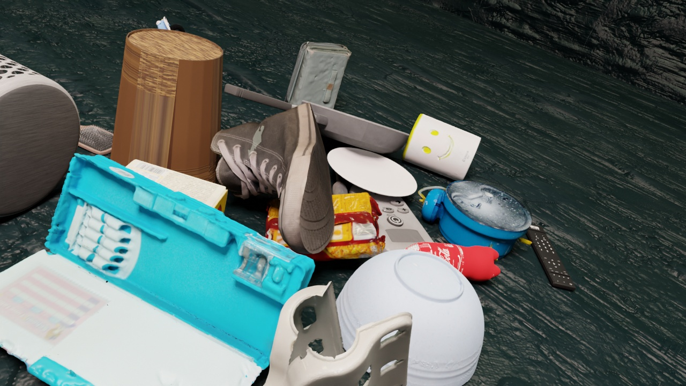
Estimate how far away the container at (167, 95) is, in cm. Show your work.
Endpoints: (179, 32), (163, 167)
Real size ≈ 15.9 cm
Size in the image = √((179 - 163)² + (167 - 32)²) = 136 px
Focal length ≈ 490 px
Distance = focal length × real size / size in the image = 490 × 15.9 / 136 = 57.3 cm
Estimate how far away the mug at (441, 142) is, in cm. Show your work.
Endpoints: (409, 134), (472, 160)
Real size ≈ 11.3 cm
Size in the image = √((472 - 409)² + (160 - 134)²) = 68 px
Distance = focal length × real size / size in the image = 490 × 11.3 / 68 = 81.4 cm
